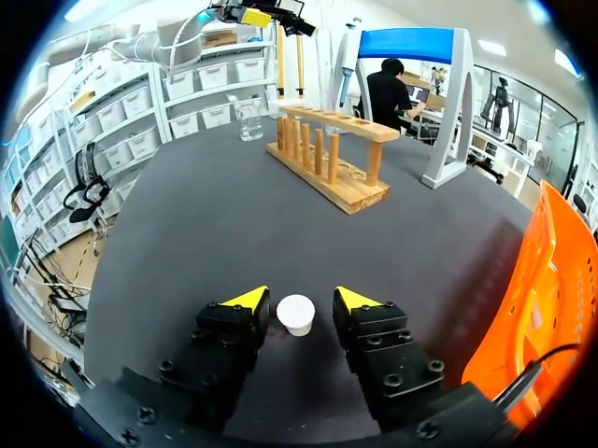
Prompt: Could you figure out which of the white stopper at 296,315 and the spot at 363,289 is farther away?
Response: spot at 363,289

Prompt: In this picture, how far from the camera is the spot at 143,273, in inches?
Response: 5.9

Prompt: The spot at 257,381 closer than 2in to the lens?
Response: no

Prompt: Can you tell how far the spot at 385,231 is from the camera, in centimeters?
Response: 18.4

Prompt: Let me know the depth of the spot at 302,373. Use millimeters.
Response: 92

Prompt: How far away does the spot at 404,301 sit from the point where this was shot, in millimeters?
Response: 124

